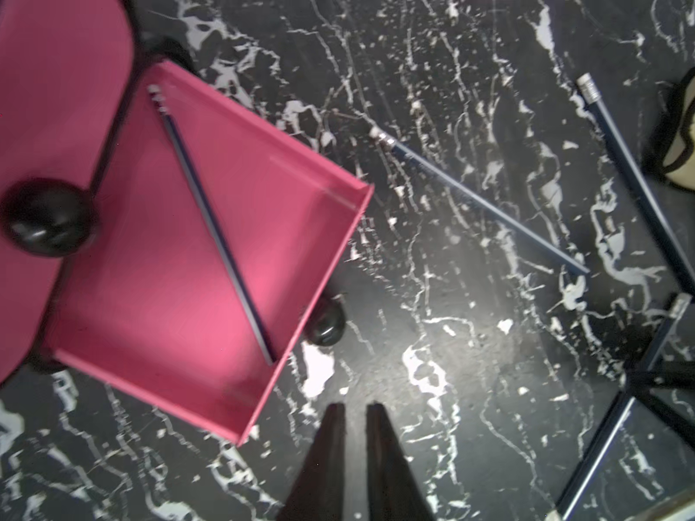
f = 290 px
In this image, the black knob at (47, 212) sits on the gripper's left.
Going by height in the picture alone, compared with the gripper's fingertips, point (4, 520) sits lower.
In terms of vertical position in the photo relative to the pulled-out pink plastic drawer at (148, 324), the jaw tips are further down.
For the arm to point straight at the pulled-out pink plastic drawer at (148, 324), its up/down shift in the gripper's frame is 42 mm down.
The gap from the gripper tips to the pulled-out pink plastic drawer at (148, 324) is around 179 mm.
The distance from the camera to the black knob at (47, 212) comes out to 112 mm.
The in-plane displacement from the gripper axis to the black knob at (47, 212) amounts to 120 mm left and 51 mm up.
